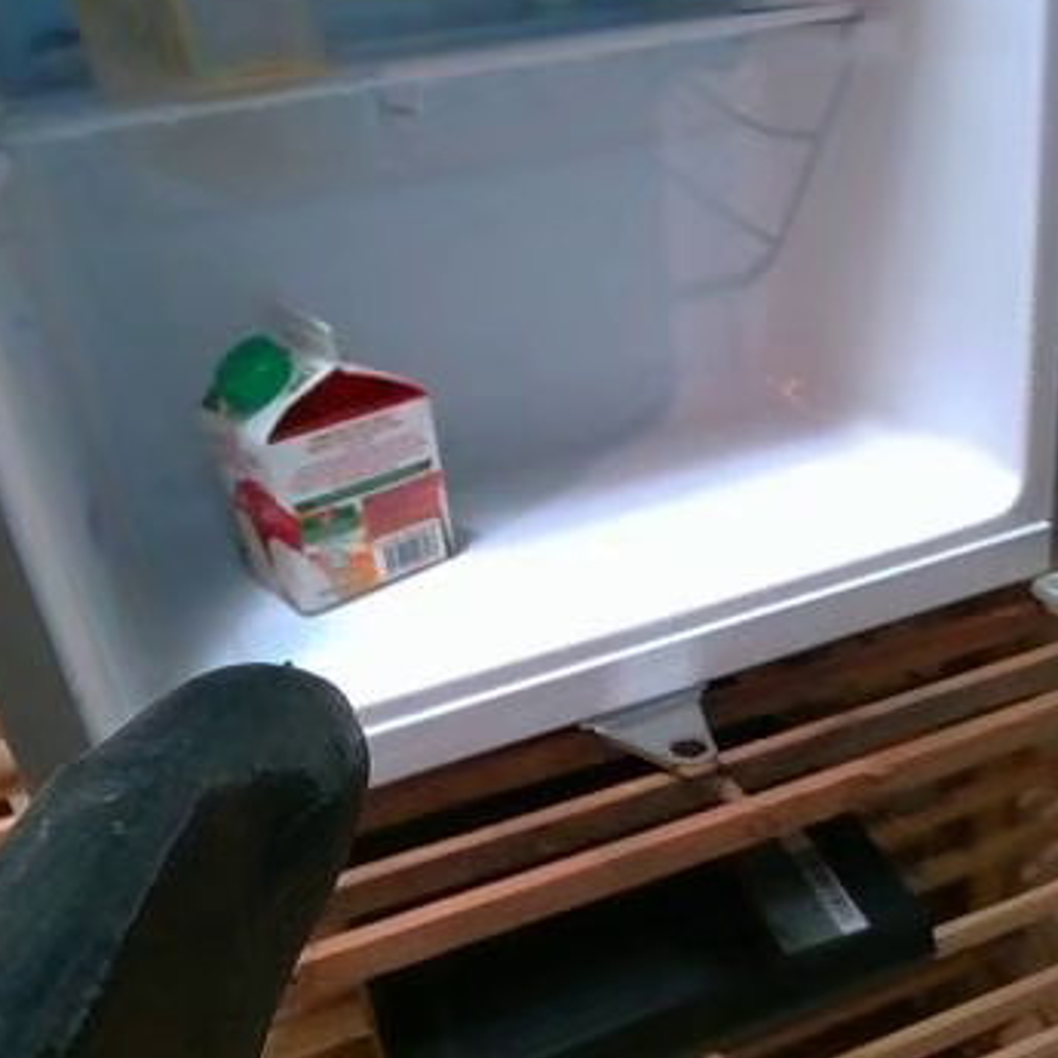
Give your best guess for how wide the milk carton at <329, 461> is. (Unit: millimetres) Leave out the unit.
80
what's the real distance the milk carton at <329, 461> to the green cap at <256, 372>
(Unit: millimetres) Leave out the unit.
42
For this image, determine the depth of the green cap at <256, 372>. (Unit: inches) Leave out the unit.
17.9
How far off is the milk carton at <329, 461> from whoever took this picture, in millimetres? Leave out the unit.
456
